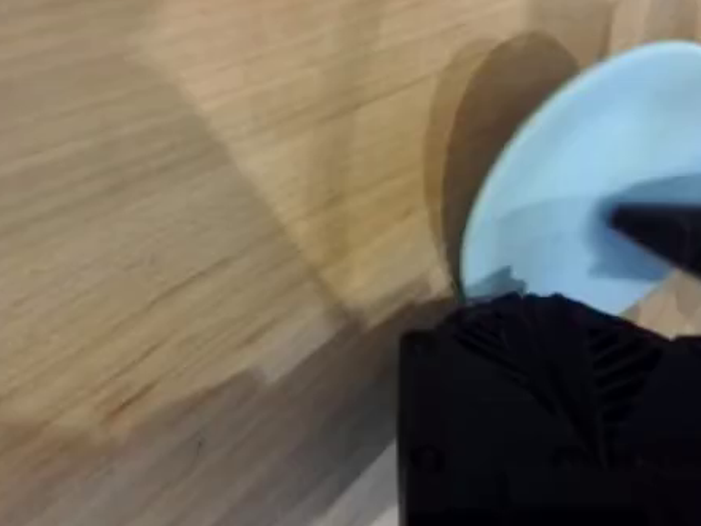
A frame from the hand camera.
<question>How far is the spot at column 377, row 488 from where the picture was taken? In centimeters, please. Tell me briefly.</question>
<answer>Its depth is about 18 cm.</answer>
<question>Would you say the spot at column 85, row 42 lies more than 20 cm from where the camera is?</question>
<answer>No.</answer>
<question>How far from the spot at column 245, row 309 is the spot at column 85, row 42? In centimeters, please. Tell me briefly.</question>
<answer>Estimated: 6 cm.</answer>
